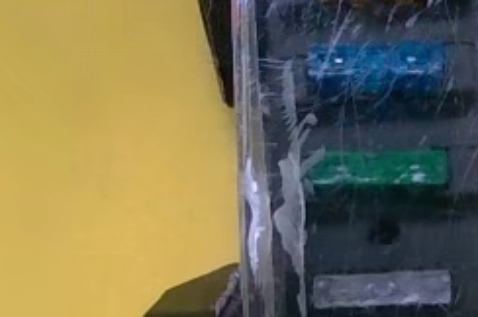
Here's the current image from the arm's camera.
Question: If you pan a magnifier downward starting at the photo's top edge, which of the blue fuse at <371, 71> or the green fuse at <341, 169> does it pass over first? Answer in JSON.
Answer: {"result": "the blue fuse"}

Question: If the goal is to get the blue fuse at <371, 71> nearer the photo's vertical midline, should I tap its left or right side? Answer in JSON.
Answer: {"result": "right"}

